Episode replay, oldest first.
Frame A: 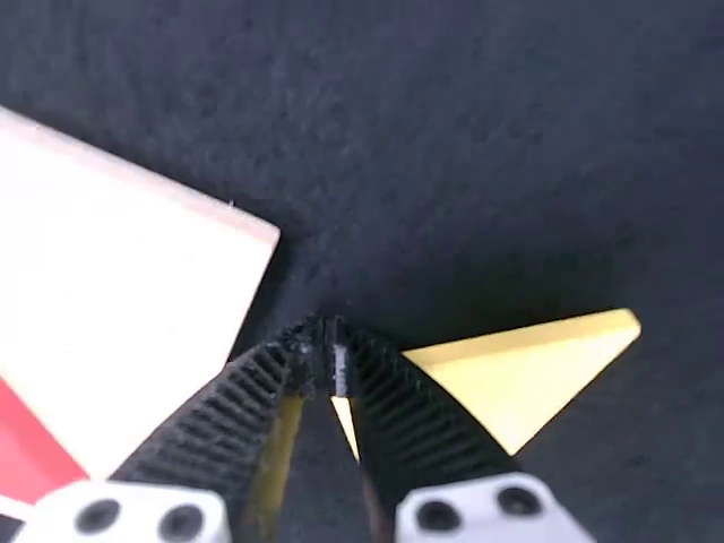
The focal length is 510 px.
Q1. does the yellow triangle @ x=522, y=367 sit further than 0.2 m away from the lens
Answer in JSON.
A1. {"estimate": false}

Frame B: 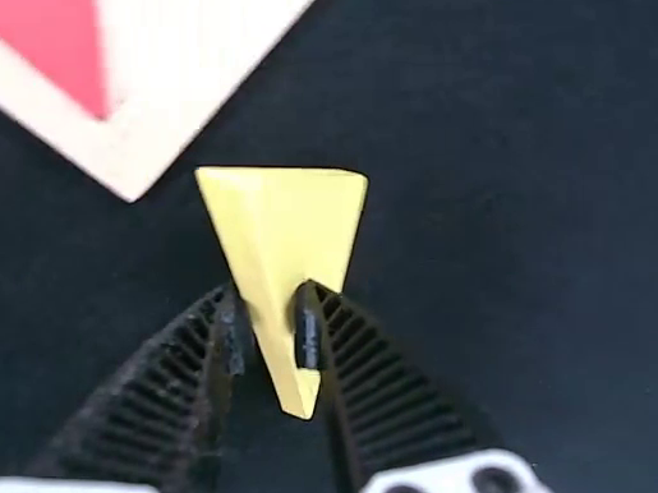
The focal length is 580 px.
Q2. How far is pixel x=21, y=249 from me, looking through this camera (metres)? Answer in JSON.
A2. {"estimate_m": 0.125}

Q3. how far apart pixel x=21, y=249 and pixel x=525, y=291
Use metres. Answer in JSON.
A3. {"estimate_m": 0.141}

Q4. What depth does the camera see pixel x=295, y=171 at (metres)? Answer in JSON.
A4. {"estimate_m": 0.129}

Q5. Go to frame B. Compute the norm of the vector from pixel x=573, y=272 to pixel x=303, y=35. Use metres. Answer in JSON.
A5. {"estimate_m": 0.116}

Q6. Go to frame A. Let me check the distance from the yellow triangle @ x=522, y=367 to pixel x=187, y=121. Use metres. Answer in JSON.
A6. {"estimate_m": 0.088}

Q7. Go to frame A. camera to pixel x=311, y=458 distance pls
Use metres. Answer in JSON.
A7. {"estimate_m": 0.142}

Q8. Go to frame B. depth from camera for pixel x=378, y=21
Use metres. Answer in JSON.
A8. {"estimate_m": 0.135}

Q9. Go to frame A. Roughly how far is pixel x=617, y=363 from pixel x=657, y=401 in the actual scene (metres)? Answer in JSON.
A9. {"estimate_m": 0.017}

